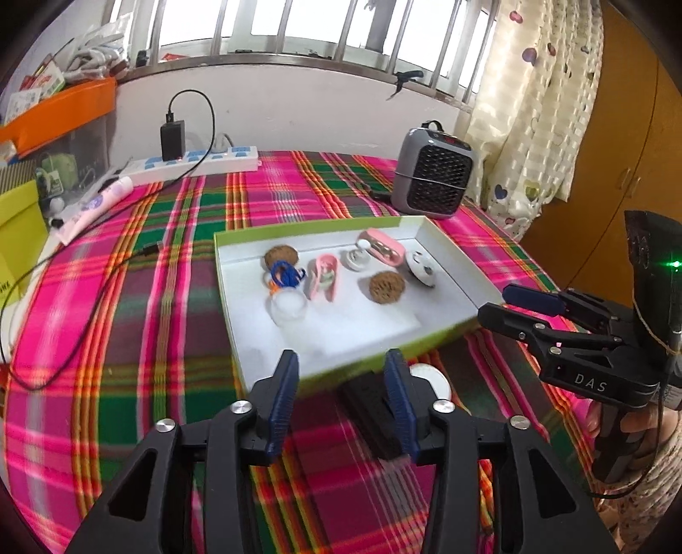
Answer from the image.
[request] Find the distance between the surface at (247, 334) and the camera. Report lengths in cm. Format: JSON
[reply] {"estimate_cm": 18.4}
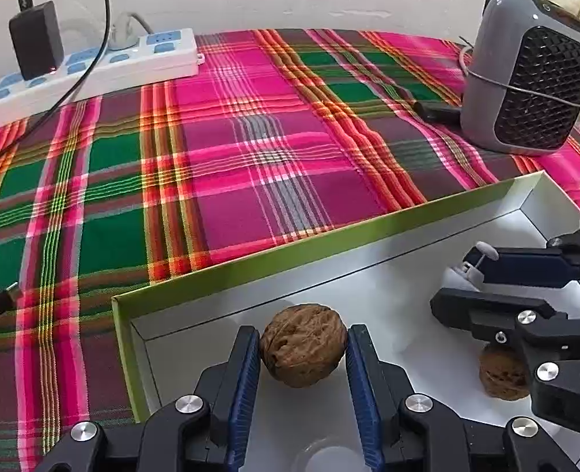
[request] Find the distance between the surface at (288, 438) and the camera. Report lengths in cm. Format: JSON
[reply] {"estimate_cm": 11.4}
